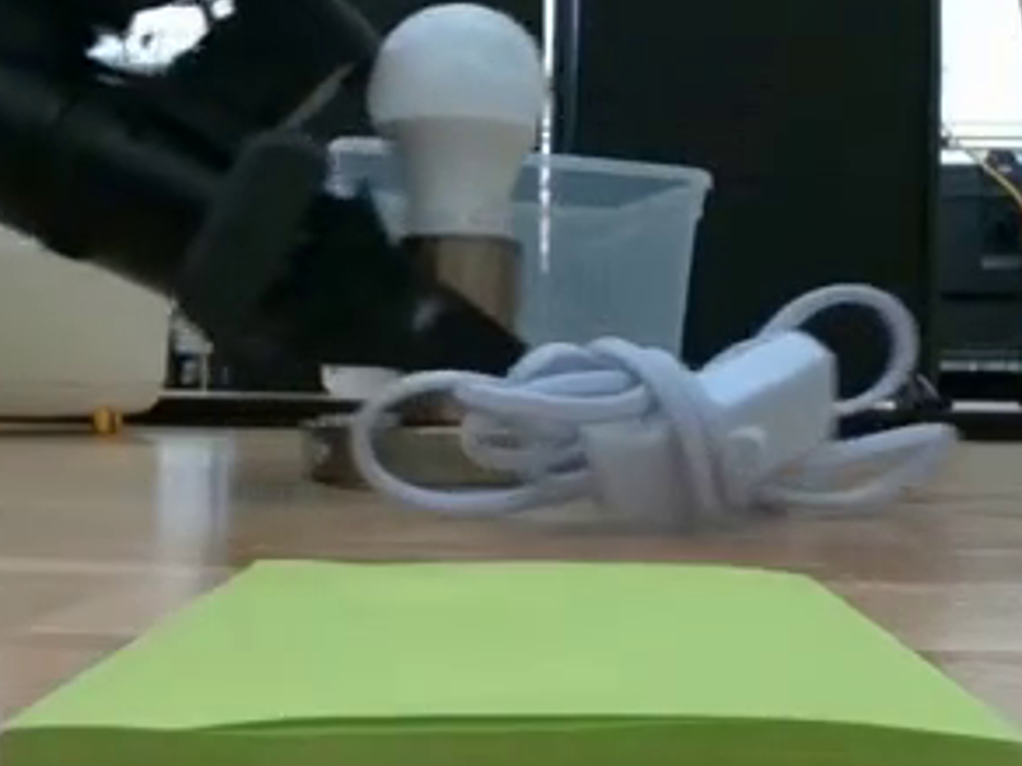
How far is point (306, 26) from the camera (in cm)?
35.3
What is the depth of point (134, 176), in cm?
34.0
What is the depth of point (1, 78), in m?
0.34
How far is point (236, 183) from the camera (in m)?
0.28
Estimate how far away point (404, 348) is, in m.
0.35
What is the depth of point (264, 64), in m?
0.35
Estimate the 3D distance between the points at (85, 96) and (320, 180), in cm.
10.5
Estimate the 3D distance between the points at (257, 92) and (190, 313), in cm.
9.4
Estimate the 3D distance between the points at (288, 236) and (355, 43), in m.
0.10
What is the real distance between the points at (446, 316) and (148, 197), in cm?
9.5
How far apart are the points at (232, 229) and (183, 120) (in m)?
0.09
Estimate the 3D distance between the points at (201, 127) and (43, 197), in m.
0.05
